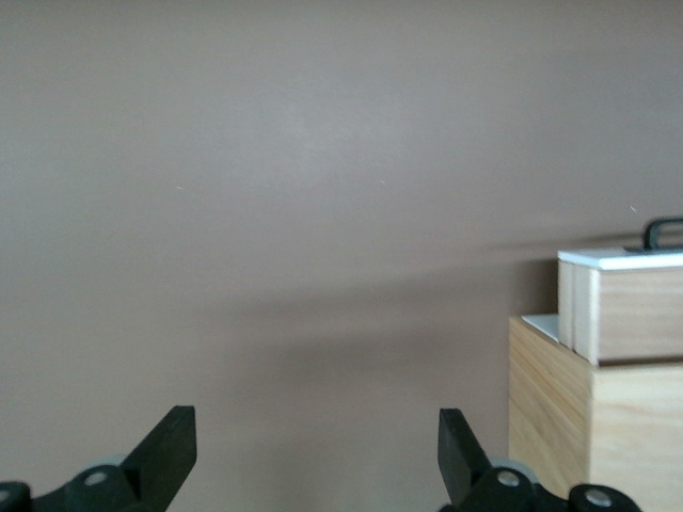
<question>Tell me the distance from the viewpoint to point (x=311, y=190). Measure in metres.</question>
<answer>0.569 metres</answer>
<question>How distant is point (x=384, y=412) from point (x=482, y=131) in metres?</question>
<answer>0.427 metres</answer>
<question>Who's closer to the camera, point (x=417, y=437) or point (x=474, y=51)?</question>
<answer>point (x=474, y=51)</answer>
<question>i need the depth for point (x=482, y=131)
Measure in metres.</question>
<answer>0.561 metres</answer>
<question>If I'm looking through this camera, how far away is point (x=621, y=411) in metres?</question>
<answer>0.401 metres</answer>
